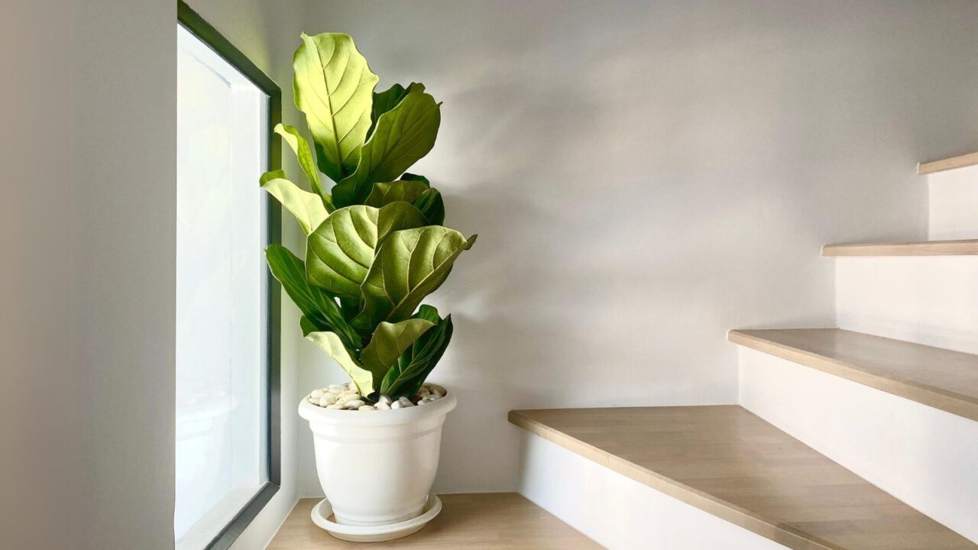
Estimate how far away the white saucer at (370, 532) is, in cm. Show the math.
Opposite edges: (310, 516), (439, 513)
Actual span ≈ 34.0 cm
Apparent span = √((439 − 310)² + (516 − 513)²) = 129 px
Focal length ≈ 620 px
Distance = focal length × actual span ÷ apparent span = 620 × 34.0 ÷ 129 = 163.4 cm
